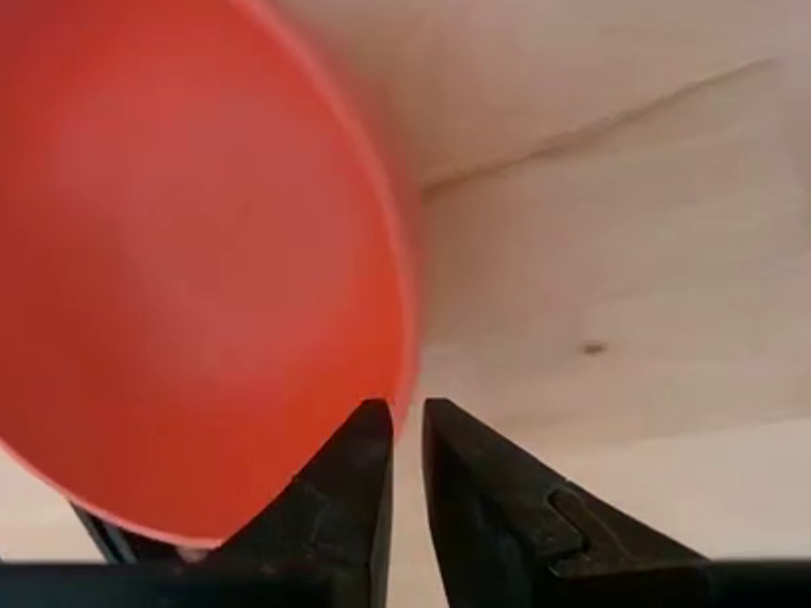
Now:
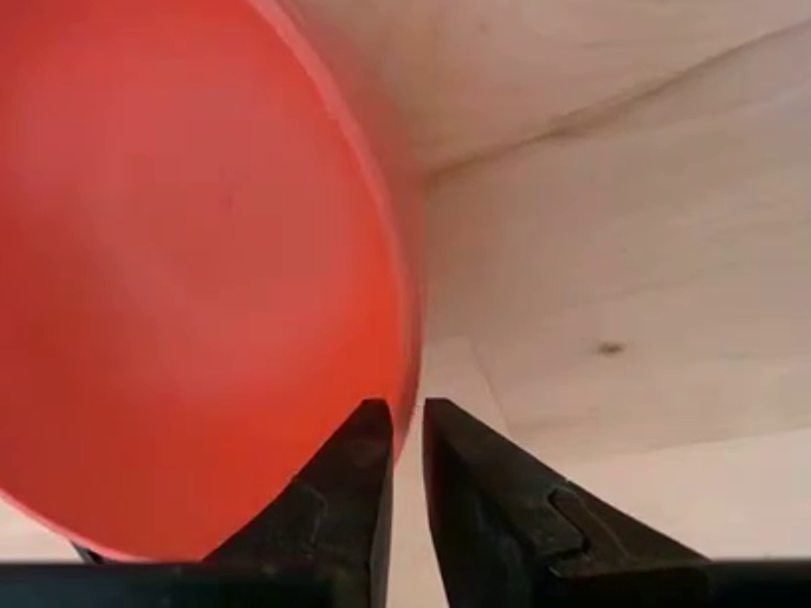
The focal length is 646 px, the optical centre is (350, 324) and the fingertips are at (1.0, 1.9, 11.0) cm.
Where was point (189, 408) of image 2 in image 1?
[208, 399]
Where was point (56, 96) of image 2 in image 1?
[95, 114]
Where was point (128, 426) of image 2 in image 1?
[151, 414]
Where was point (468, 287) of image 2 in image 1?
[465, 292]
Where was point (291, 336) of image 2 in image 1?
[302, 336]
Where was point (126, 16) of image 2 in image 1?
[161, 45]
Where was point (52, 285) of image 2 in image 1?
[85, 285]
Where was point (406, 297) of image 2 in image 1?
[409, 299]
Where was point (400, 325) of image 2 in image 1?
[402, 326]
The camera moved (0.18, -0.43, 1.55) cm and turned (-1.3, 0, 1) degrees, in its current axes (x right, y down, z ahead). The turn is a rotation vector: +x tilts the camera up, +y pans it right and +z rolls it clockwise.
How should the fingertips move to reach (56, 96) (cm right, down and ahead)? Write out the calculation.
Match in image 1: (95, 114)
Lens distortion: small
Without the rotation = (95, 114) rotated by (1.3, 0, -1) degrees = (89, 102)
Disparity in x = 89 - 56 = 33 px
Pixels from centre = 89 - 350 = -261 px
Depth = (focal length × move right - pixels from centre × move ahead) / disparity = (646 × 0.18 - (-261) × 1.55) / 33 = (116.28 - (-404.55)) / 33 = 520.83 / 33 = 15.8 cm
Right of the camera = (x - centre x) × depth / focal length = (56 - 350) × 15.8 / 646 = -7.2 cm
Down from the camera = (y - centre y) × depth / focal length = (96 - 324) × 15.8 / 646 = -5.6 cm
From the fingertips = (right, down, depth) - fingertips = (-7.2, -5.6, 15.8) - (1.0, 1.9, 11.0) = (-8.2, -7.5, 4.8) cm
Is that point where the fingertips would close? no
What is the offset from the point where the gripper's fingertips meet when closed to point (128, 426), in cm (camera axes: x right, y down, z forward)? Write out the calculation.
Match in image 1: (151, 414)
Lens distortion: small
Without the rotation = (151, 414) rotated by (1.3, 0, -1) degrees = (153, 403)
Disparity in x = 153 - 128 = 25 px
Pixels from centre = 153 - 350 = -197 px
Depth = (focal length × move right - pixels from centre × move ahead) / disparity = (646 × 0.18 - (-197) × 1.55) / 25 = (116.28 - (-305.35)) / 25 = 421.63 / 25 = 16.9 cm
Right of the camera = (x - centre x) × depth / focal length = (128 - 350) × 16.9 / 646 = -5.8 cm
Down from the camera = (y - centre y) × depth / focal length = (426 - 324) × 16.9 / 646 = 2.7 cm
From the fingertips = (right, down, depth) - fingertips = (-5.8, 2.7, 16.9) - (1.0, 1.9, 11.0) = (-6.8, 0.8, 5.9) cm
Is that point where the fingertips would close? no
